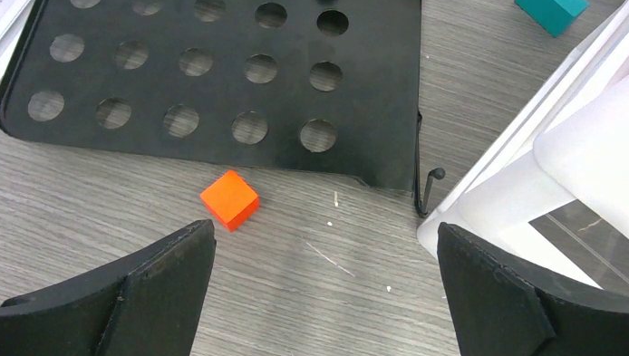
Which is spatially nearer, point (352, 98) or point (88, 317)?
point (88, 317)

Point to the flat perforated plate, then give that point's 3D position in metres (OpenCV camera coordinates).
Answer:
(219, 76), at (-0.067, -0.072, 0.282)

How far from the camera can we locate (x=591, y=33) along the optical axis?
33.3 cm

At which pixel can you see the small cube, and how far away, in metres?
(229,199), 0.233 metres

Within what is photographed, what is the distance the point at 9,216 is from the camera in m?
0.242

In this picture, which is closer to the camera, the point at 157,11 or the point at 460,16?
the point at 157,11

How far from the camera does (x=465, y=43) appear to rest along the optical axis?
31.8cm

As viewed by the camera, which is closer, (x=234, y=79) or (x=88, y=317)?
(x=88, y=317)

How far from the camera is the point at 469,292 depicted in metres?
0.112

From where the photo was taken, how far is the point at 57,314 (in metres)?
0.066

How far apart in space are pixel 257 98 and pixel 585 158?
20.9 centimetres

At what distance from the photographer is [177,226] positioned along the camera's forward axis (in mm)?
247

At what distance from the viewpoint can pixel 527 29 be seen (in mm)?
330

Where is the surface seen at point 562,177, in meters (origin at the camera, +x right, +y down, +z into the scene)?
(0.081, 0.000, 0.123)

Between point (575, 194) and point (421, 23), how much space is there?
0.238m

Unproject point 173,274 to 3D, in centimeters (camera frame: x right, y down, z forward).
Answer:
(-4.0, 2.7, 11.2)

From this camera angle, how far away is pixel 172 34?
11.49 inches

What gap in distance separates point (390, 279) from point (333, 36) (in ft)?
0.611

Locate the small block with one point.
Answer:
(550, 1)

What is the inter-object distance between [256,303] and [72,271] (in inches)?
4.30
